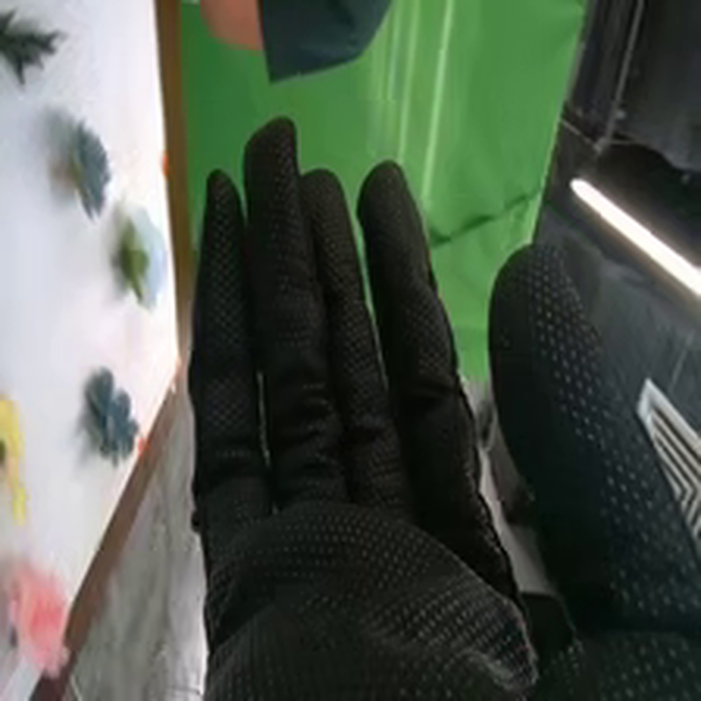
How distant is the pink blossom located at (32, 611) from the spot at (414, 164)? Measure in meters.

Best guess: 1.265 m.

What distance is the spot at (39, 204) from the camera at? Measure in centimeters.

About 21.3 cm from the camera.

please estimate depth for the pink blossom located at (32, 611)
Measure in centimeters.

That's 20.4 cm.

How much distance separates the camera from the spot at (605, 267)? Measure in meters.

I'd say 2.045 m.

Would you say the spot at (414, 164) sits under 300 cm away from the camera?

yes

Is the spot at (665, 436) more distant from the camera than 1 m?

yes

